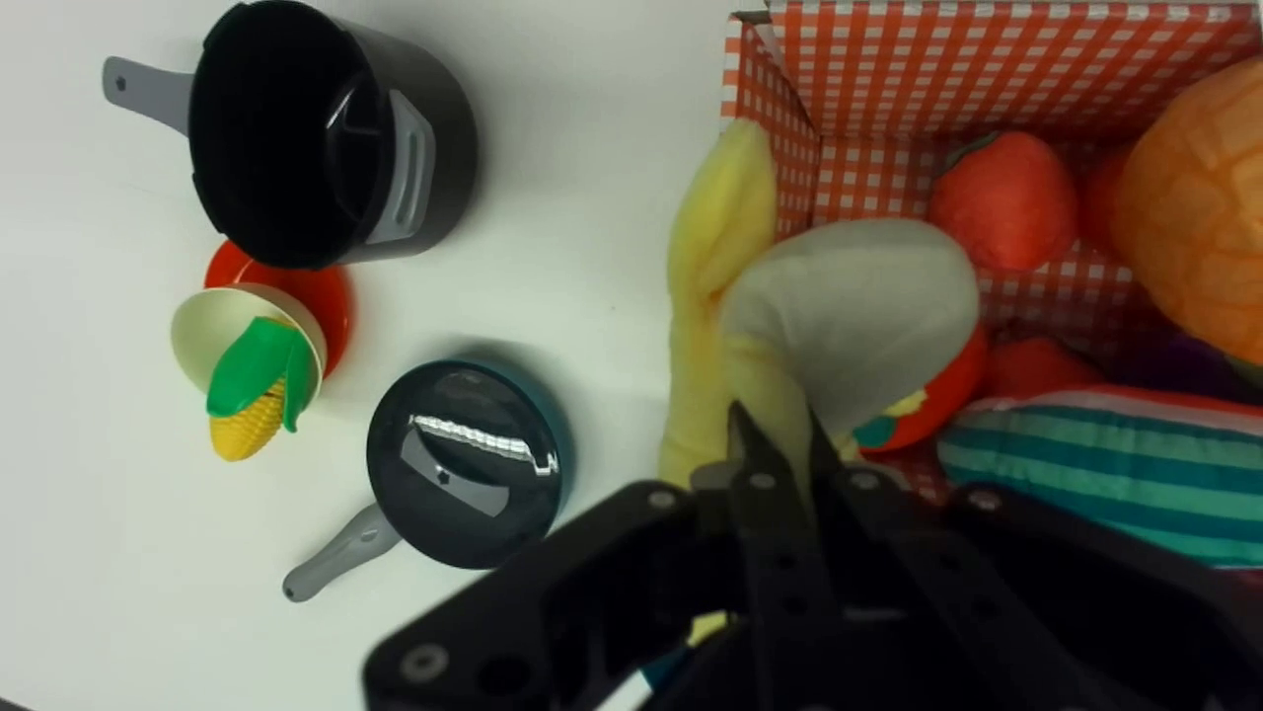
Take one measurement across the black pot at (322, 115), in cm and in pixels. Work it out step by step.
Real size ≈ 12.2 cm
Edges: (204, 207), (402, 41)
Size in the image = sqrt((402 - 204)^2 + (207 - 41)^2) = 258 px
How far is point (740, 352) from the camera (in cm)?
15.5
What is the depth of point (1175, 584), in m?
0.10
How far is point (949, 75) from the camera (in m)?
0.27
